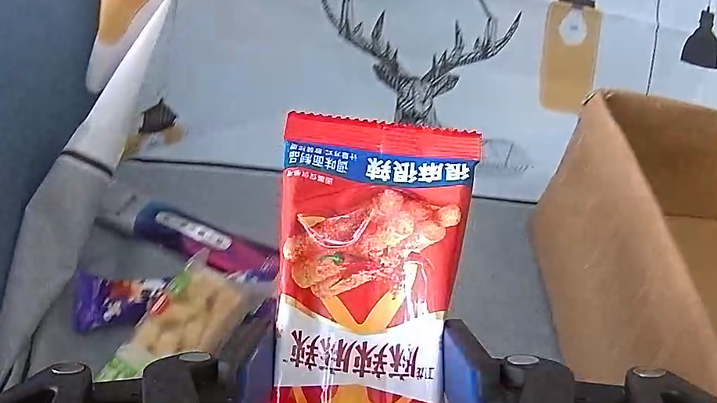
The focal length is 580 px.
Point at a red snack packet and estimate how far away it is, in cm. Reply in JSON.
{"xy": [374, 197], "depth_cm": 16.2}
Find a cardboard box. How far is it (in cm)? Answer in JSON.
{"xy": [713, 247], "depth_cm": 40.9}
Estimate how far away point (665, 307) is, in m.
0.246
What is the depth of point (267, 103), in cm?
51.3
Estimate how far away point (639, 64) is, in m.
0.556
